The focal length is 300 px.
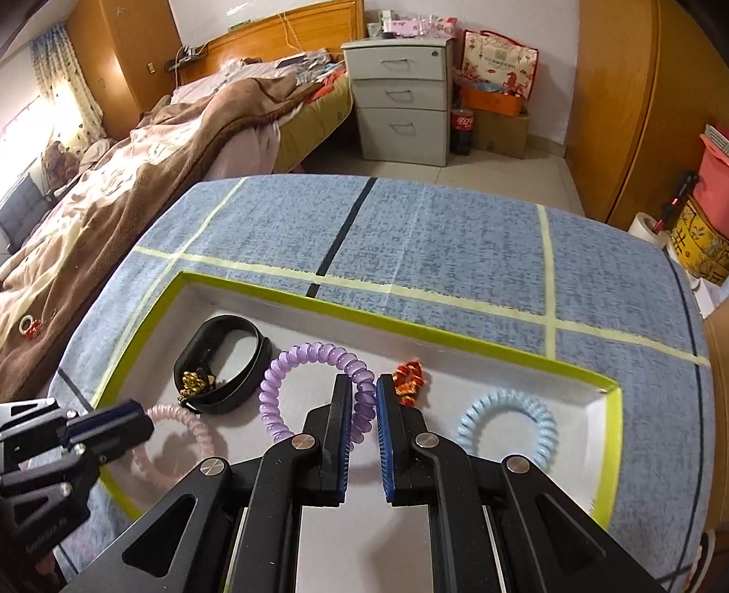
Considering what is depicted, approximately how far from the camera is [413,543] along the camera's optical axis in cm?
9.6

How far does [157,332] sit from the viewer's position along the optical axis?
16.5 cm

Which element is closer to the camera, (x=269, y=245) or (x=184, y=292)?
(x=184, y=292)

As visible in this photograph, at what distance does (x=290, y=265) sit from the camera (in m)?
0.21

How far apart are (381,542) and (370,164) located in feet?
4.37

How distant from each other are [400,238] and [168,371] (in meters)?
0.19

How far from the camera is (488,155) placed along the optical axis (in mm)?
1209

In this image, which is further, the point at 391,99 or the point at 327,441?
the point at 391,99

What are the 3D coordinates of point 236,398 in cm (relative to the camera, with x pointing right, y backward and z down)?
(-6.9, -14.0, 5.4)

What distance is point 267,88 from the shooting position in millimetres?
887

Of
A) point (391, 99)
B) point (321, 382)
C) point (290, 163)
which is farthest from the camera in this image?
point (391, 99)

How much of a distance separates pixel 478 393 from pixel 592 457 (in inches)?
2.90

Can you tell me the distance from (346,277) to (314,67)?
135.4 centimetres

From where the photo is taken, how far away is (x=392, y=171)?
118.2cm

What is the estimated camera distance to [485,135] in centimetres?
115.6

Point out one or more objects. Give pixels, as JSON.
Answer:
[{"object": "yellow-rimmed tray", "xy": [611, 422]}]

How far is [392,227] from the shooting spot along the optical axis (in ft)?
0.70

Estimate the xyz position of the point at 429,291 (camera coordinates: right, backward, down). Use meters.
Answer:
(0.040, -0.178, -0.003)
